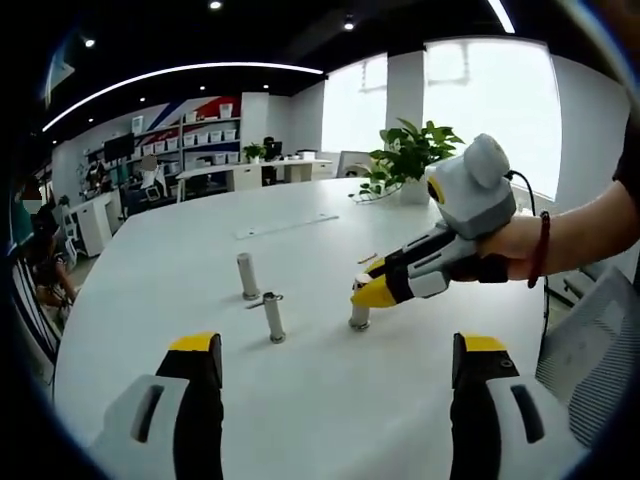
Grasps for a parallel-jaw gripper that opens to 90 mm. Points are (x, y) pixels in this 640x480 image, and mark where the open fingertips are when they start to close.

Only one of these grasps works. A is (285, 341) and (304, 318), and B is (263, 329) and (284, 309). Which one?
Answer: B

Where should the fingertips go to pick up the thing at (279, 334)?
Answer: [[266, 337], [279, 301]]

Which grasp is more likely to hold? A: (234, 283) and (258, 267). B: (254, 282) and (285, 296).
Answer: A

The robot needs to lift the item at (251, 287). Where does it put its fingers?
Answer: [[233, 278], [262, 273]]

